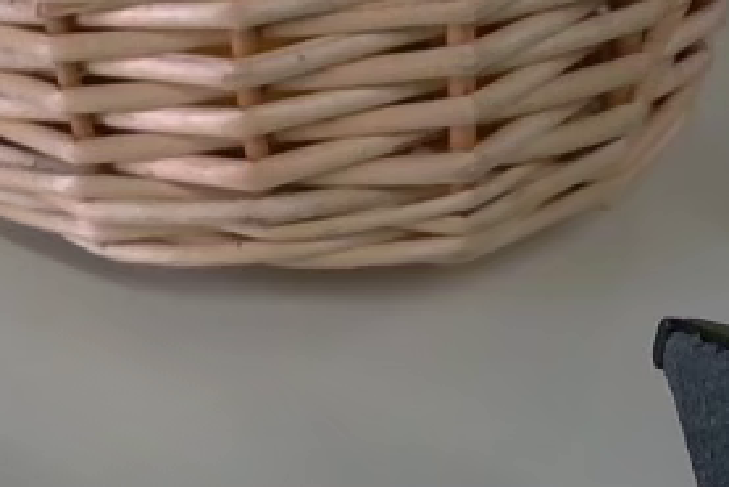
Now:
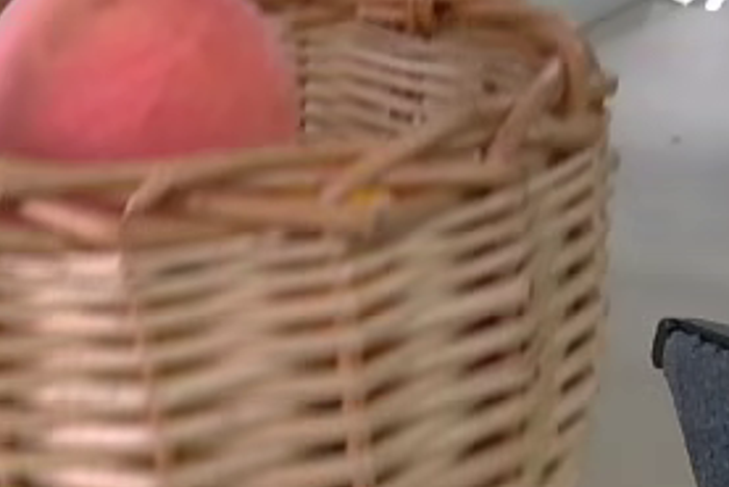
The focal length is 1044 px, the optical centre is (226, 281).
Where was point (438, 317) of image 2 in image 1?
out of view
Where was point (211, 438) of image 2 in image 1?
[296, 21]
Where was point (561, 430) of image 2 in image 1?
[679, 59]
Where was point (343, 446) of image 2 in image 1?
[443, 38]
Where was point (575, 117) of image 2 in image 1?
out of view
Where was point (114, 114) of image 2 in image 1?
out of view
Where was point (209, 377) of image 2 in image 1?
out of view
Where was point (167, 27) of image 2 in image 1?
out of view
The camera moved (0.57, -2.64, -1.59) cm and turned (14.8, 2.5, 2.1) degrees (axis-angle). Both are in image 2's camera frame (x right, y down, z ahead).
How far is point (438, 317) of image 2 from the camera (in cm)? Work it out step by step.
In image 1: out of view, so can't triangulate
Depth by eye ≈ 18.8 cm
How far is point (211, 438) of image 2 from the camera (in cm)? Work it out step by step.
In image 1: (296, 21)
Lens distortion: small
Without the rotation = (296, 21) rotated by (-14.8, -2.5, -2.1) degrees = (244, 295)
Shift in y = 295 - 438 = -143 px
Pixels from centre = 295 - 281 = 14 px
Depth = (focal length × move down - pixels from centre × move ahead) / shift = (1044 × (-2.64) - 14 × (-1.59)) / (-143) = (-2756.16 - (-22.26)) / (-143) = -2733.9 / (-143) = 19.1 cm
